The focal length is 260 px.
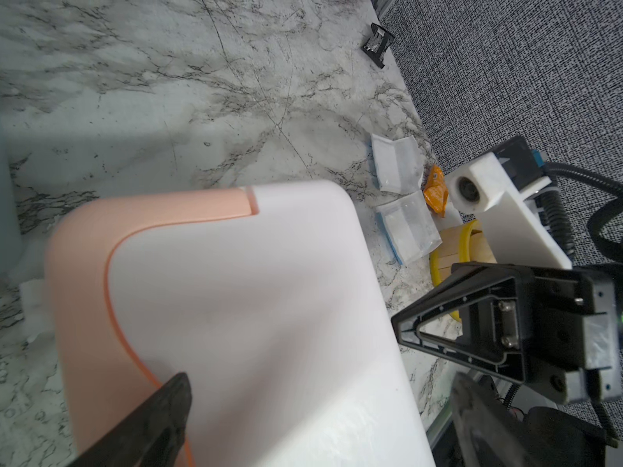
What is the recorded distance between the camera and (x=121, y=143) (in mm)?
243

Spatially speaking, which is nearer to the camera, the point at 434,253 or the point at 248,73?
the point at 248,73

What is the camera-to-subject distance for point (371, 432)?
0.135 m

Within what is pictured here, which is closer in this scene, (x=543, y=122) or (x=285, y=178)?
(x=285, y=178)

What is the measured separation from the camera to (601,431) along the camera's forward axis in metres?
0.267

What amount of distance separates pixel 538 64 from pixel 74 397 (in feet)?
2.243

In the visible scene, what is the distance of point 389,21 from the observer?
0.623m

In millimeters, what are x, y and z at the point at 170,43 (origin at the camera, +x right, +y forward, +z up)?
(-156, 294, 197)

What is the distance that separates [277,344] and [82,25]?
13.06 inches

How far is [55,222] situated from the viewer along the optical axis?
0.672 feet

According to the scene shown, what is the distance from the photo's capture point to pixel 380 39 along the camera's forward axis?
19.49 inches

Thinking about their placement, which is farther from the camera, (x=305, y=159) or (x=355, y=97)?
(x=355, y=97)

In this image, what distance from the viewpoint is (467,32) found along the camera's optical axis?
1.697 ft

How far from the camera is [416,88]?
620mm

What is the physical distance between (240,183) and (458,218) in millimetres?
448

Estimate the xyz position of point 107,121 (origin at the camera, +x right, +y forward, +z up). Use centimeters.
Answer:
(-18.5, 24.1, 9.5)

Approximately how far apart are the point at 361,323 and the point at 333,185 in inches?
3.15

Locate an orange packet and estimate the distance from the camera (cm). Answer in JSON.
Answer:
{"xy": [436, 194], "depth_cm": 48.3}
